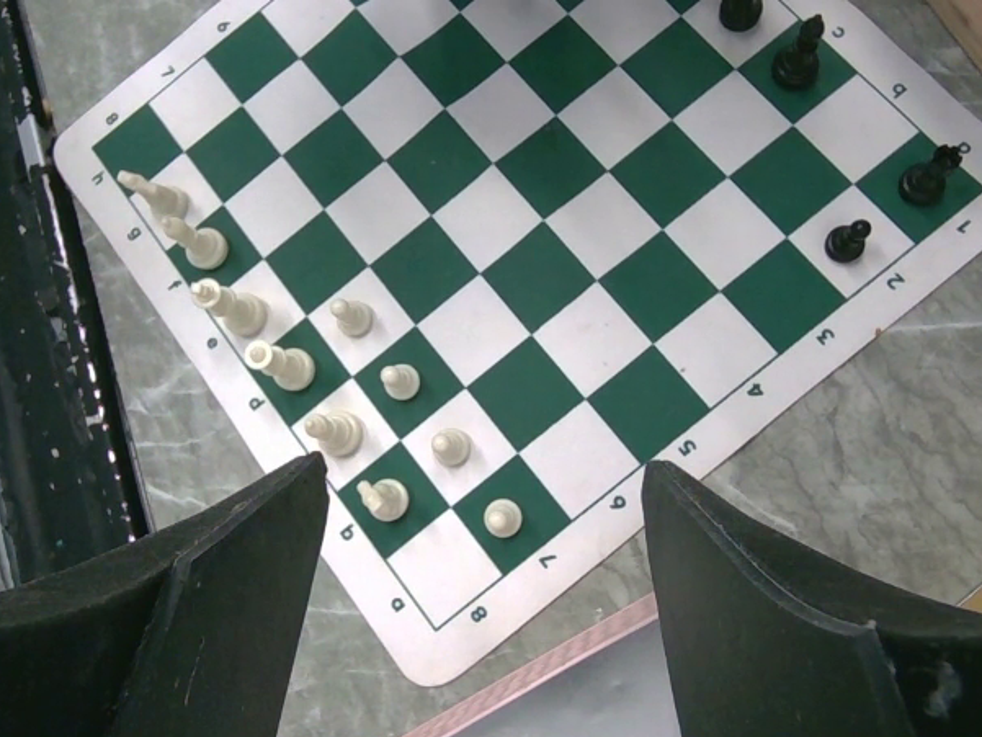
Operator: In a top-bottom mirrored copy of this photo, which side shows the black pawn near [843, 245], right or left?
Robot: right
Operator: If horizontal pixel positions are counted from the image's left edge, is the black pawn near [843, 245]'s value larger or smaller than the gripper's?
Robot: larger
